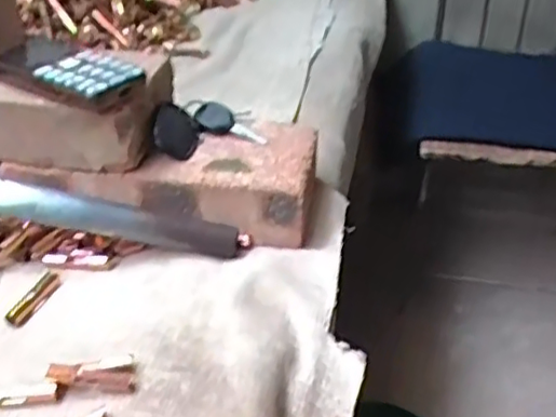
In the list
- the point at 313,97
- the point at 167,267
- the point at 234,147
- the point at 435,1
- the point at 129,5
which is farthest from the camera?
the point at 435,1

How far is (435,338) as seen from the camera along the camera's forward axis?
3.710 ft

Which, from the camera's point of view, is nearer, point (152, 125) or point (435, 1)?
point (152, 125)

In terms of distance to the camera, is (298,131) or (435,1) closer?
(298,131)

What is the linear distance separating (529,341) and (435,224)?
30.2 cm

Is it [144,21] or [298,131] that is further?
[144,21]

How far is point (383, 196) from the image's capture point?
134.7cm

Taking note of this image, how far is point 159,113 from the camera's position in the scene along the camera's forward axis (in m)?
0.515

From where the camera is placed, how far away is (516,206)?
146.7 cm

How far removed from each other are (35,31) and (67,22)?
37 millimetres

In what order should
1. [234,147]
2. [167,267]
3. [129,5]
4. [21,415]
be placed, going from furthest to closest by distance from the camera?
[129,5] → [234,147] → [167,267] → [21,415]

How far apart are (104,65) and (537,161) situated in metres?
0.701

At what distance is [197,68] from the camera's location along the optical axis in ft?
2.368

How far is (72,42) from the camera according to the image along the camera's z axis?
2.458 ft

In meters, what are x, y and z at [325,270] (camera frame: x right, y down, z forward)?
(0.033, 0.043, 0.474)

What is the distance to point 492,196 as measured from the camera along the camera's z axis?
1430mm

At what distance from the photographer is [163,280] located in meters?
0.450

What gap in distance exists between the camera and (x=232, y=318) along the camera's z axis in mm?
421

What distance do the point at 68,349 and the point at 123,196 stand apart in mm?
133

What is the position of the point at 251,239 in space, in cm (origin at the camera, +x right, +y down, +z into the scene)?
(-1.9, 2.2, 49.2)

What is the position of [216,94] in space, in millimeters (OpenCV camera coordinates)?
(-65, -120, 719)

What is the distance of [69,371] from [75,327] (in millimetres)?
46

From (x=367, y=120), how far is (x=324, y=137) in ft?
2.169
